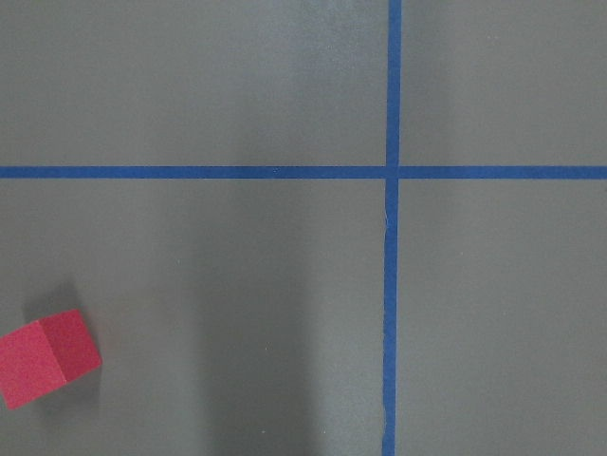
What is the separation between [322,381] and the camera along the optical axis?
1.144 ft

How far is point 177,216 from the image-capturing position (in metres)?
0.357

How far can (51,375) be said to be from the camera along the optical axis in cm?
31.2

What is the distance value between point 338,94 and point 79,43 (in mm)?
220

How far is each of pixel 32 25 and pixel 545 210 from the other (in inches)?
17.45

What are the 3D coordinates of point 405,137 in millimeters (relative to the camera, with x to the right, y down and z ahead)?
(80, -70, 343)

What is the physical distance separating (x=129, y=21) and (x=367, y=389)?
1.166 feet

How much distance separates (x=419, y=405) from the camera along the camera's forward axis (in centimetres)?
34.3

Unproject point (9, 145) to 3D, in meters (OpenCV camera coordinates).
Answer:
(-0.247, -0.068, 0.367)

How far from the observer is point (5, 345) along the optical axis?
31.5 cm

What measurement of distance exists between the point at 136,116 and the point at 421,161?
0.234 metres

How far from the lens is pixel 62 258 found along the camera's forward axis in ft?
1.195

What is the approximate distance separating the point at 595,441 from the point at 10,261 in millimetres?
491

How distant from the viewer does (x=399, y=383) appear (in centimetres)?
34.4

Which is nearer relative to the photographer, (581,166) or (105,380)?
(581,166)

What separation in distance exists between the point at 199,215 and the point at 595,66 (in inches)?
12.90

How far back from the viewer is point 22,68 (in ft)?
1.202

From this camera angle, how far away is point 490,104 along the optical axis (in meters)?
0.338

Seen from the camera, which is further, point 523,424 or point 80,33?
point 80,33

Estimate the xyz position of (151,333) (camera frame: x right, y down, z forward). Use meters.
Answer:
(-0.125, 0.088, 0.359)

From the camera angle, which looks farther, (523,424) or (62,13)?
(62,13)
